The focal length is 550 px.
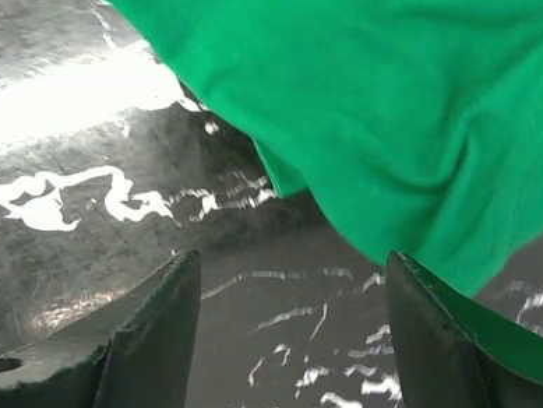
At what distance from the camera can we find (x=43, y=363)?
0.256 feet

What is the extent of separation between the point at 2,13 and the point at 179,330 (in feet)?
0.41

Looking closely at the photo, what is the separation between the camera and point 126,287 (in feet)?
0.70

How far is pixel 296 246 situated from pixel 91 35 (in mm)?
106

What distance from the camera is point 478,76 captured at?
179 mm

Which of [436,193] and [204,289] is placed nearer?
[436,193]

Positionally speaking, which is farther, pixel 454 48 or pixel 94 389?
pixel 454 48

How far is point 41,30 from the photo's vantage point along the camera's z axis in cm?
18.3

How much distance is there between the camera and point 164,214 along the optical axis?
0.677ft

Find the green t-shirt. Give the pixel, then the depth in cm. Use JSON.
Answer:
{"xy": [433, 32], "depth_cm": 17.6}

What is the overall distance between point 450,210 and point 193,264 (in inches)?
3.67

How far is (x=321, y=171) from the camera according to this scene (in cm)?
18.3

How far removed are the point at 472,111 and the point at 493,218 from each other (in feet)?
0.13

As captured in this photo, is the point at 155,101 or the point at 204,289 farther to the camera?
the point at 204,289

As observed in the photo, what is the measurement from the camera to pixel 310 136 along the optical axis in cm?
18.0

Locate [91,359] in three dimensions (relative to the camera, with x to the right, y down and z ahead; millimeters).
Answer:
(-26, 22, 80)

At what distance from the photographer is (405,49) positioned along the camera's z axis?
0.18 meters

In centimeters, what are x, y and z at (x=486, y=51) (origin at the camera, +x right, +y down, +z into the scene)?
(7.1, -5.1, 17.7)
